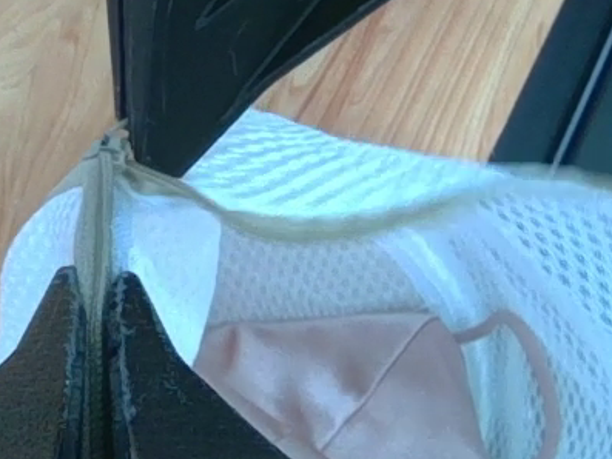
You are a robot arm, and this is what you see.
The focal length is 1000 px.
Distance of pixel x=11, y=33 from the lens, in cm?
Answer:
36.8
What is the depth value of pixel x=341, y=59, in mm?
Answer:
387
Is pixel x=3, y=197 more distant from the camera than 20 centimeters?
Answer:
yep
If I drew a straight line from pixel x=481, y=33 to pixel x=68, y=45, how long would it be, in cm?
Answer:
15.7
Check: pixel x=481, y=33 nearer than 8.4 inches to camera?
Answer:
nope
